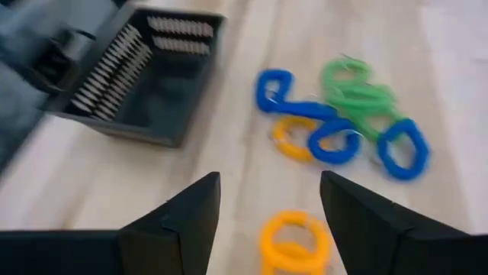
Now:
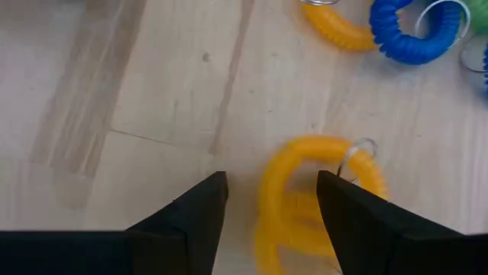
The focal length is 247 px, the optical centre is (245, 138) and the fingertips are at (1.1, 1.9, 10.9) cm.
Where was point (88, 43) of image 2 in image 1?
[176, 171]
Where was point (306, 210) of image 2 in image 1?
[288, 250]
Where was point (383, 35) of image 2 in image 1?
[316, 152]
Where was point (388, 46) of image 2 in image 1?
[321, 157]
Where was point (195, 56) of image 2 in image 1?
[226, 173]
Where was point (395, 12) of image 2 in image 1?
[317, 141]
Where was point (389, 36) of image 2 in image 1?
[319, 152]
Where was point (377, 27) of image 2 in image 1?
[313, 149]
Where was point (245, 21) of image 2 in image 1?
[249, 153]
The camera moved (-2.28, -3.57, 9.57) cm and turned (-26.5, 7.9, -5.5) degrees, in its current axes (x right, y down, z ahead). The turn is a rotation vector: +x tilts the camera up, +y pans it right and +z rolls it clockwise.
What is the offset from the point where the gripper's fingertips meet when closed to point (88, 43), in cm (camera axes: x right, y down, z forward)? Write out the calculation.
In image 1: (176, 171)
Lens distortion: small
Corrected for the turn = (176, 171) rotated by (26.5, -7.9, 5.5) degrees = (135, 42)
Shift in x = 135 - 88 = 47 px
Pixels from centre = 135 - 245 = -110 px
Depth = (focal length · move right - pixels from centre · move ahead) / shift = (247 · (-2.28) - (-110) · 9.57) / 47 = (-563.16 - (-1052.7)) / 47 = 489.54 / 47 = 10.4 cm
Right of the camera = (x - centre x) · depth / focal length = (88 - 245) · 10.4 / 247 = -6.6 cm
Down from the camera = (y - centre y) · depth / focal length = (43 - 138) · 10.4 / 247 = -4.0 cm
From the fingertips = (right, down, depth) - fingertips = (-6.6, -4.0, 10.4) - (1.1, 1.9, 10.9) = (-7.7, -5.9, -0.5) cm
Between the fingers? no
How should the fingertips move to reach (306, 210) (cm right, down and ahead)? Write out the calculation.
In image 1: (288, 250)
Lens distortion: small
Corrected for the turn = (288, 250) rotated by (26.5, -7.9, 5.5) degrees = (246, 130)
Shift in y = 130 - 210 = -80 px
Pixels from centre = 130 - 138 = -8 px
Depth = (focal length · move down - pixels from centre · move ahead) / shift = (247 · (-3.57) - (-8) · 9.57) / (-80) = (-881.79 - (-76.56)) / (-80) = -805.23 / (-80) = 10.1 cm
Right of the camera = (x - centre x) · depth / focal length = (306 - 245) · 10.1 / 247 = 2.5 cm
Down from the camera = (y - centre y) · depth / focal length = (210 - 138) · 10.1 / 247 = 2.9 cm
From the fingertips = (right, down, depth) - fingertips = (2.5, 2.9, 10.1) - (1.1, 1.9, 10.9) = (1.4, 1.0, -0.8) cm
Between the fingers? yes
